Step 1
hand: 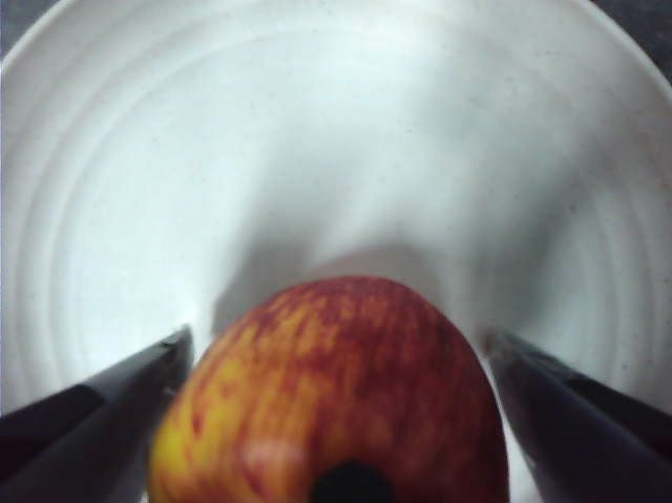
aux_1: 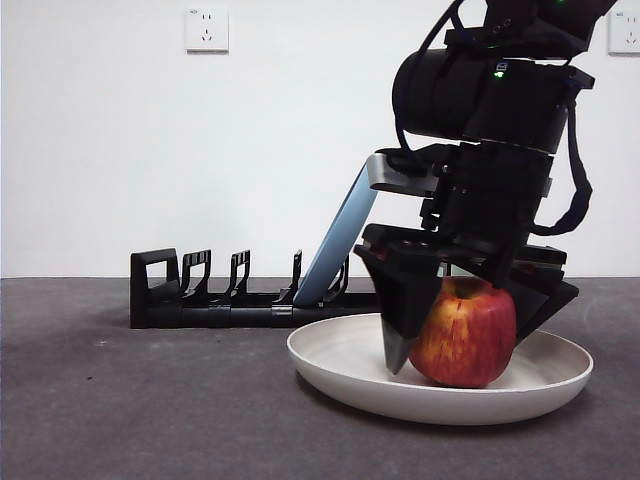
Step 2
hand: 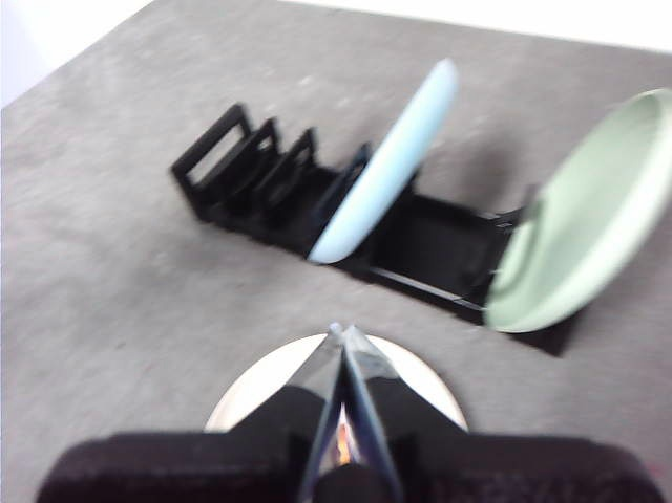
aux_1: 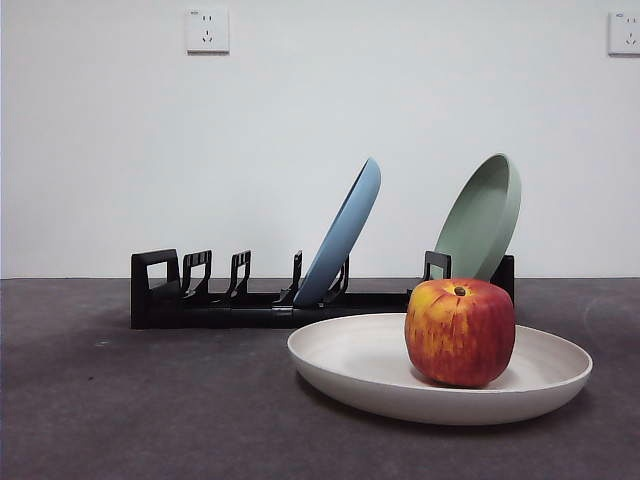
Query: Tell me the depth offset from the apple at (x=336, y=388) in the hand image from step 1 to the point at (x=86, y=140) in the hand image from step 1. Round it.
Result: Approximately 2 in
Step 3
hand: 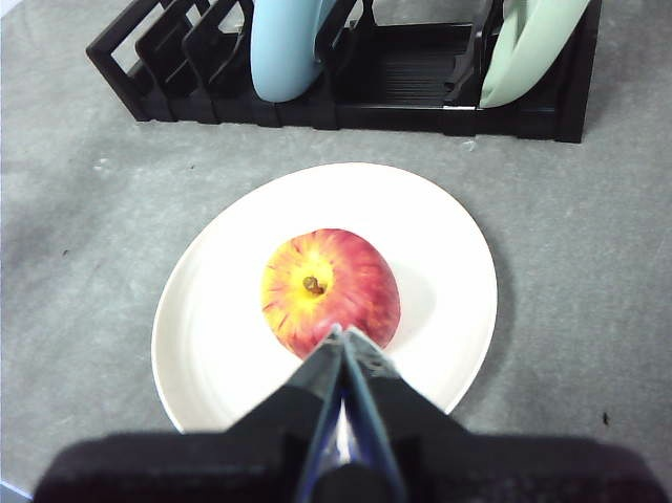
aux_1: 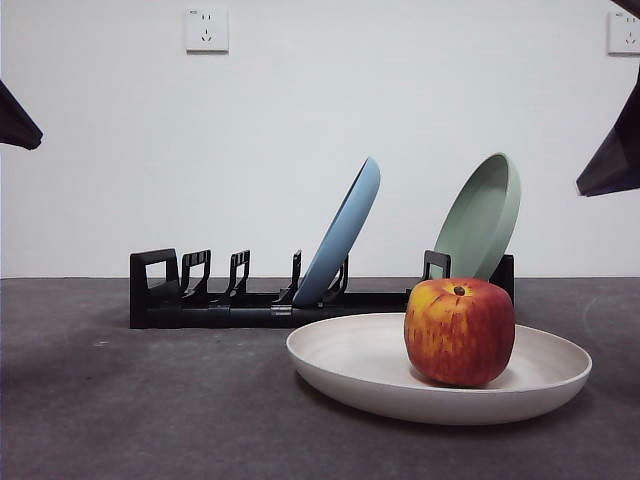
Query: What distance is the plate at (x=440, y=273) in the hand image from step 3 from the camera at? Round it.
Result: Approximately 11 in
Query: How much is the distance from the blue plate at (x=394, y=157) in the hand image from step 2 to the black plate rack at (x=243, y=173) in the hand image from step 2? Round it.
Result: Approximately 10 in
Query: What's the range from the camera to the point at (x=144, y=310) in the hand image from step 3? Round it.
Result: Approximately 13 in
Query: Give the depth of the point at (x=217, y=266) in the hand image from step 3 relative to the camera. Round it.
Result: Approximately 13 in
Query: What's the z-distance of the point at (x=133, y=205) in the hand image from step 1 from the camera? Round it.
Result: Approximately 5 in
